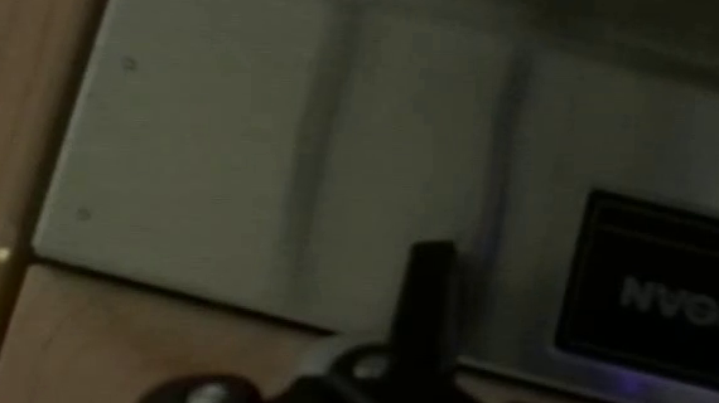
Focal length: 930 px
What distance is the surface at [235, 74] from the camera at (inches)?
7.3 in
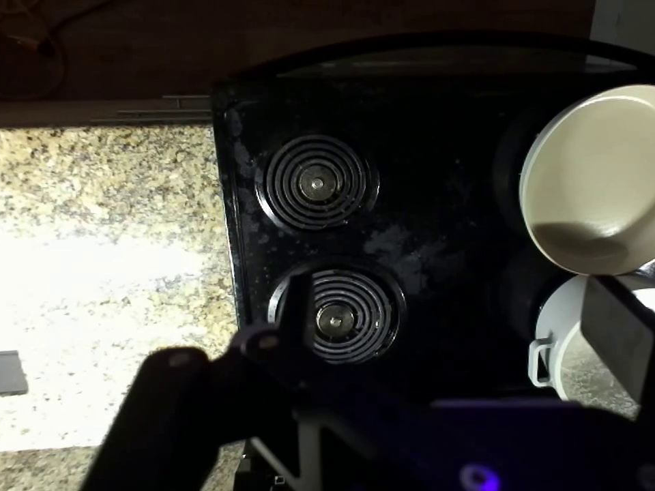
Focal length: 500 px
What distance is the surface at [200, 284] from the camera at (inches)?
34.8 in
